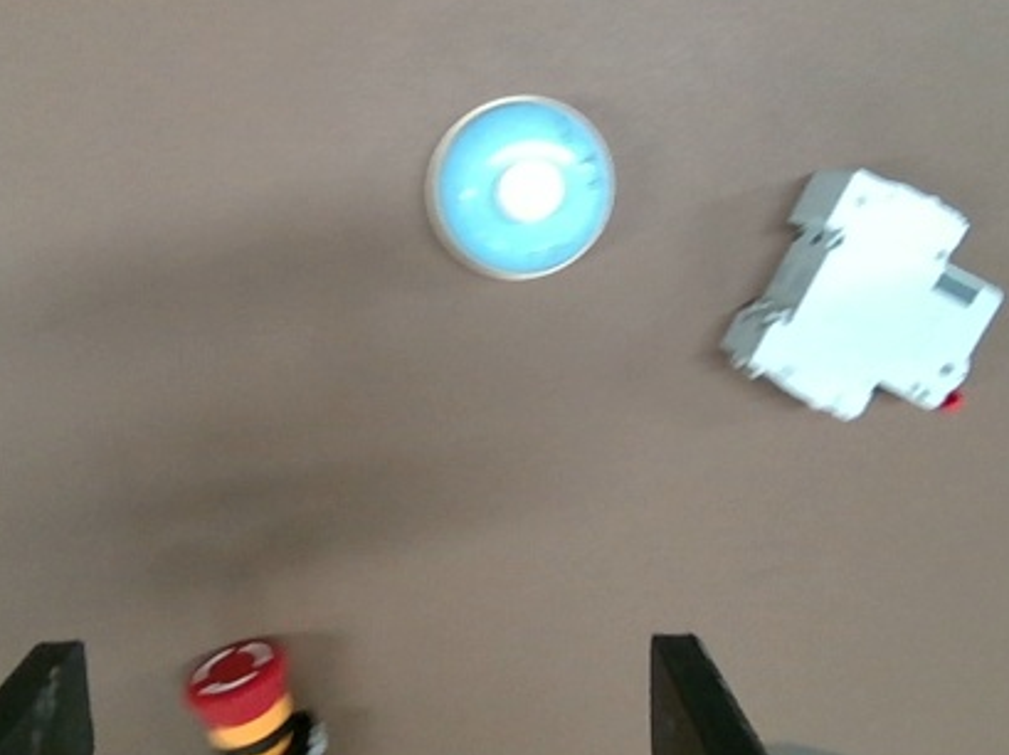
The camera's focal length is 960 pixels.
To fit around the small white plastic block, the fingers should spread 7 cm.
